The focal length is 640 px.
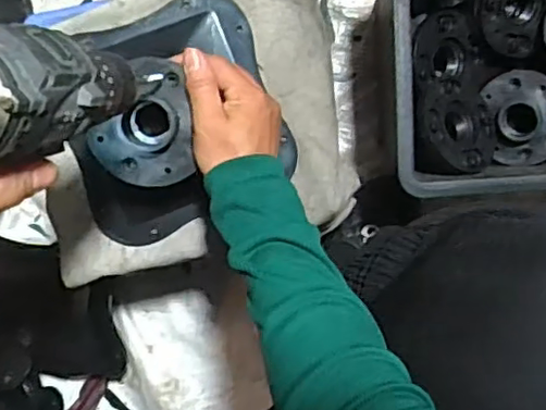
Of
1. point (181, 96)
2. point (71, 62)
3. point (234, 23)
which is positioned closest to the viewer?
point (71, 62)

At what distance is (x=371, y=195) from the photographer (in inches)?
31.49

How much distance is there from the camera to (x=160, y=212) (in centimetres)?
57.5

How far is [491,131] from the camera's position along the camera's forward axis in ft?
2.030

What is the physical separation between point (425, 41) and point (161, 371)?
526 millimetres

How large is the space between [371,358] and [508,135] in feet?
1.049

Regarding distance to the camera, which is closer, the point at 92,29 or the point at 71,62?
the point at 71,62

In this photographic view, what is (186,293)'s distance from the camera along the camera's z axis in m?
0.857

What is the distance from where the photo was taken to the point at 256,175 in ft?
1.562

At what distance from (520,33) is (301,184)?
276mm

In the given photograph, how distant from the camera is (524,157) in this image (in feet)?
2.051

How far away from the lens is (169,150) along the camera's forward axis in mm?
511

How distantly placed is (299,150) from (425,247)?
15.8 centimetres

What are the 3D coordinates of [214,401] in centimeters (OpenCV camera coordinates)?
(-7.1, 25.5, 87.3)

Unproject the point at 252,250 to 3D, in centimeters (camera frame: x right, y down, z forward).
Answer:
(-1.2, 3.1, 46.0)

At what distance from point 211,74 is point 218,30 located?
0.089 metres

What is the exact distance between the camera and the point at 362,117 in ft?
2.712

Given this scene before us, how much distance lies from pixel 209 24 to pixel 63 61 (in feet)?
0.894

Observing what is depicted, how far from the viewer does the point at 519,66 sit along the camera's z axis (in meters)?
0.622

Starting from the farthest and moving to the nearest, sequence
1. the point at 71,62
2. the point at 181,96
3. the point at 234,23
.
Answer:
the point at 234,23, the point at 181,96, the point at 71,62

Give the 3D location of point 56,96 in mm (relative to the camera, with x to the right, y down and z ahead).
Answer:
(-93, -48, 298)
